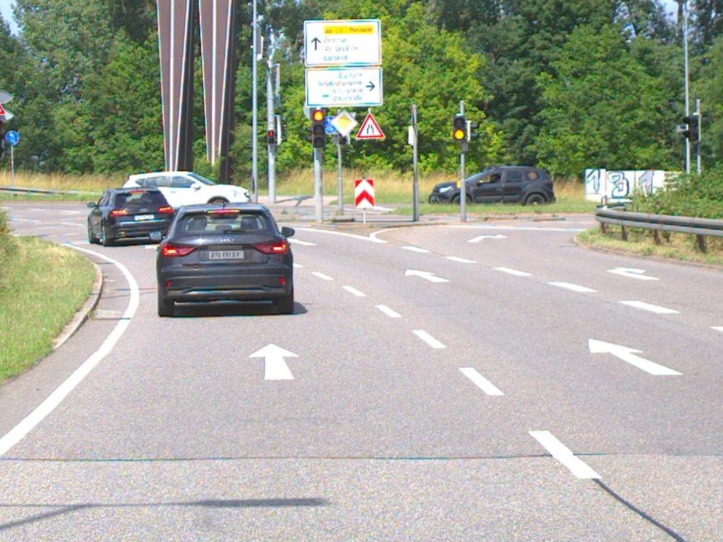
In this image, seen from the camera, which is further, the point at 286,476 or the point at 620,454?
the point at 620,454

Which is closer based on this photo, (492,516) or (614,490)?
(492,516)

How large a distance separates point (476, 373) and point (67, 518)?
34.1 feet

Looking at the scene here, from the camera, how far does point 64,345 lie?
26062 millimetres

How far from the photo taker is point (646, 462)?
1541 centimetres

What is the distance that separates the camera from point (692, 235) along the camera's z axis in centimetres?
5342

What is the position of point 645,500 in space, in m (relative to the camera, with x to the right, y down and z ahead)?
(1.45, 1.17, 13.73)

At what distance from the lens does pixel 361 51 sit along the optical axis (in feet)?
254

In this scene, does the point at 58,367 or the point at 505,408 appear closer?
the point at 505,408

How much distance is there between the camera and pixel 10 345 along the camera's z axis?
25.6 m

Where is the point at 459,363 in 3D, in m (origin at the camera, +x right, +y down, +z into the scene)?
(0.88, 0.82, 23.84)

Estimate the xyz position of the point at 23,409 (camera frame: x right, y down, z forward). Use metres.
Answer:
(-2.44, 1.00, 19.27)

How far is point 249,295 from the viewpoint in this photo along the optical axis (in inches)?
1281

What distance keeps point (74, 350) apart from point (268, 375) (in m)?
3.72

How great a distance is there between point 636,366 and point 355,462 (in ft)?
27.3

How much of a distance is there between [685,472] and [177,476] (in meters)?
2.82

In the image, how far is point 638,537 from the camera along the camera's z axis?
1214 cm

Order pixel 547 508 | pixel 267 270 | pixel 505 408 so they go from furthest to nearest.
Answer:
pixel 267 270 → pixel 505 408 → pixel 547 508

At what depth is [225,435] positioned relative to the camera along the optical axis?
17264mm

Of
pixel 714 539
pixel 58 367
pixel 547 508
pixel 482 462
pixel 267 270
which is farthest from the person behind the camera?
pixel 267 270

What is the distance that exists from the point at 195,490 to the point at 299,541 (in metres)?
2.26

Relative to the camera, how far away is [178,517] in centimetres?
1281

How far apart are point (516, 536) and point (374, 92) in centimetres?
6546
